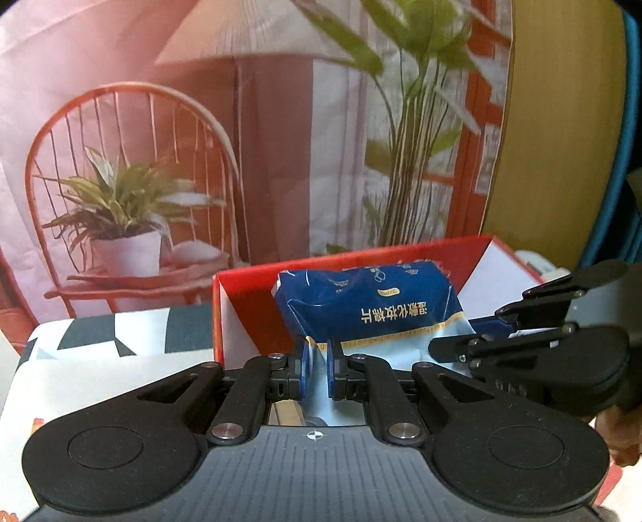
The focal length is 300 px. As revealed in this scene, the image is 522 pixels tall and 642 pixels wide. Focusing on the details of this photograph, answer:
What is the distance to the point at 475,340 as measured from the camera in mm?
158

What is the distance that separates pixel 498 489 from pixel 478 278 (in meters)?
0.320

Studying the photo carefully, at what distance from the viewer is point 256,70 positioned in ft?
1.117

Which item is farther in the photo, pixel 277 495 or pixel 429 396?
pixel 429 396

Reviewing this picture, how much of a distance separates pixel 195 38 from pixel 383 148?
1.110ft

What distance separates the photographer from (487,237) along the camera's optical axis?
301mm

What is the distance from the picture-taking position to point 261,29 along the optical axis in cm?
30.4

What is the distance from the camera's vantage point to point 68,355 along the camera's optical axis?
29.8 cm

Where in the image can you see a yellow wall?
(562, 121)

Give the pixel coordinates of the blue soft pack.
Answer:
(369,305)

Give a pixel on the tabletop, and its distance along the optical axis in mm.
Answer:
[100, 361], 298 mm

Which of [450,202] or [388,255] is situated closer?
[388,255]

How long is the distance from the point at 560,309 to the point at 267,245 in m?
0.458

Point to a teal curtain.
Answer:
(630, 141)

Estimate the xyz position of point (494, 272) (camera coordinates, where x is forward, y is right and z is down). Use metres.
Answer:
(0.295, 0.200, 0.002)

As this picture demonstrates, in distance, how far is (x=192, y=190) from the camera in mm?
421

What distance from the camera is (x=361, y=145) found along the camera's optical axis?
448 millimetres

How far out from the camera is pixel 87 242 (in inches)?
16.20

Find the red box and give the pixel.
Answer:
(257,317)

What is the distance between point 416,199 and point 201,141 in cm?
38.3

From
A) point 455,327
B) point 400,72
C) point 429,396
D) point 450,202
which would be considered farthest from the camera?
point 450,202

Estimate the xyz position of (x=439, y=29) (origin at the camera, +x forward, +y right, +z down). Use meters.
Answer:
(0.337, 0.199, -0.389)
